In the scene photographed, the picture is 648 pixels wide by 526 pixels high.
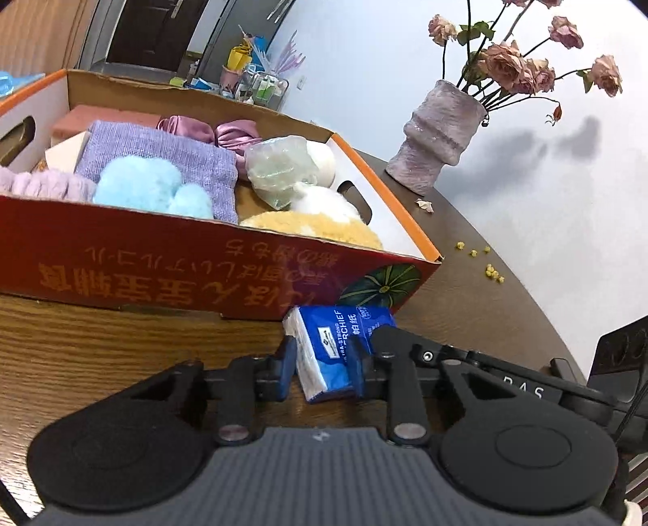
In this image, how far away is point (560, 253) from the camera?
1.630 ft

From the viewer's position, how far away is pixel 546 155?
51.6 cm

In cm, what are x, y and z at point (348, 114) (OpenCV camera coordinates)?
(10.8, -67.0, 118.2)

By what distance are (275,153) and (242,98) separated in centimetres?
193.5

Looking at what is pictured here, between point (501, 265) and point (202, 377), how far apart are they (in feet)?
2.076

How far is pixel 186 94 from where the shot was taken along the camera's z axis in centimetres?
24.5

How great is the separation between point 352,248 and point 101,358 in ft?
0.457

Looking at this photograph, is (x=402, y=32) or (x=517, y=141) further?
(x=402, y=32)

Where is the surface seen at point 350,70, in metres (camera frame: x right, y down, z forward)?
(0.129, -0.934, 1.189)

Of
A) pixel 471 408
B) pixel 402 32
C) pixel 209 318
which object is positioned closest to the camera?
pixel 471 408

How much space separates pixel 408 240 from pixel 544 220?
1.740 ft

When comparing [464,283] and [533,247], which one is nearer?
[464,283]

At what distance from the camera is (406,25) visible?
89.4 cm

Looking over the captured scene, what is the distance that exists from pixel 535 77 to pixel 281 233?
549 millimetres

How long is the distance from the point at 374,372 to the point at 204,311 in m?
0.108

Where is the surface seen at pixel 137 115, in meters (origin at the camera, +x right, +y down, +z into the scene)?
(-0.183, -0.152, 0.229)

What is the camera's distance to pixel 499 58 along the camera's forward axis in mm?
299

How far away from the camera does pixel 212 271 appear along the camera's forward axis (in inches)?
5.27

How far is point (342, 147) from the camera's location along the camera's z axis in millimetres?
317

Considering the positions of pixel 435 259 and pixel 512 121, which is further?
pixel 512 121

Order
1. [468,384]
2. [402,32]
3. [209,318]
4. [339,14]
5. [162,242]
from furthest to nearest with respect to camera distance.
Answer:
[339,14] > [402,32] > [209,318] > [162,242] > [468,384]

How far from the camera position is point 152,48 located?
279.2 cm

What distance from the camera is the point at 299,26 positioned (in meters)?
1.731
